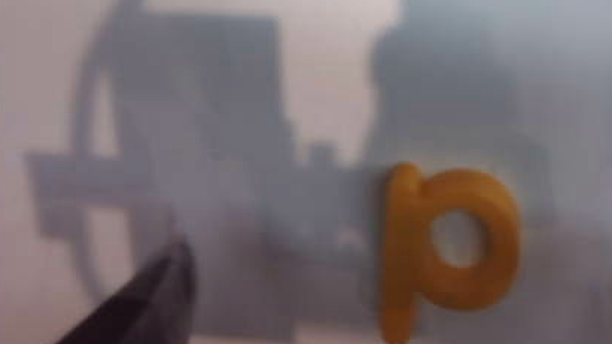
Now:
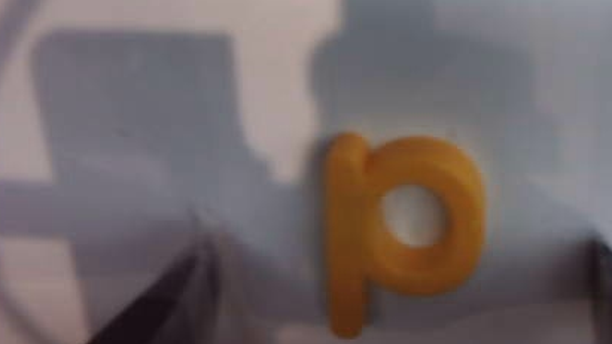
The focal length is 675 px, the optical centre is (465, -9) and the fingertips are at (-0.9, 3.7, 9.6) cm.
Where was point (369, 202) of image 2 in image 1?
[422, 224]
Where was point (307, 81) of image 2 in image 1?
[373, 116]
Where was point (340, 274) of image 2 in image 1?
[393, 288]
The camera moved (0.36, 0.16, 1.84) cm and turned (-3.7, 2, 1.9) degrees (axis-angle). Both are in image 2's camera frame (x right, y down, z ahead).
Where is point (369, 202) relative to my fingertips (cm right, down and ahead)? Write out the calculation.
Match in image 1: (422, 224)
Lens distortion: small
Without the rotation = (422, 224) rotated by (3.7, -2, -1.9) degrees = (406, 178)
Shift in x = 406 - 369 = 37 px
Pixels from centre = 406 - 465 = -59 px
Depth = (focal length × move right - pixels from centre × move ahead) / shift = (675 × 0.36 - (-59) × 1.84) / 37 = (243 - (-108.56)) / 37 = 351.56 / 37 = 9.5 cm
Right of the camera = (x - centre x) × depth / focal length = (369 - 465) × 9.5 / 675 = -1.4 cm
Down from the camera = (y - centre y) × depth / focal length = (202 - (-9)) × 9.5 / 675 = 3.0 cm
Offset = (right, down, depth) - fingertips = (-1.4, 3.0, 9.5) - (-0.9, 3.7, 9.6) = (-0.5, -0.7, -0.1) cm
Between the fingers? yes
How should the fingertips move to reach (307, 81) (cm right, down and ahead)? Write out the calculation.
Match in image 1: (373, 116)
Lens distortion: small
Without the rotation = (373, 116) rotated by (3.7, -2, -1.9) degrees = (353, 75)
Shift in x = 353 - 307 = 46 px
Pixels from centre = 353 - 465 = -112 px
Depth = (focal length × move right - pixels from centre × move ahead) / shift = (675 × 0.36 - (-112) × 1.84) / 46 = (243 - (-206.08)) / 46 = 449.08 / 46 = 9.8 cm
Right of the camera = (x - centre x) × depth / focal length = (307 - 465) × 9.8 / 675 = -2.3 cm
Down from the camera = (y - centre y) × depth / focal length = (81 - (-9)) × 9.8 / 675 = 1.3 cm
Offset = (right, down, depth) - fingertips = (-2.3, 1.3, 9.8) - (-0.9, 3.7, 9.6) = (-1.4, -2.4, 0.2) cm
Between the fingers? no
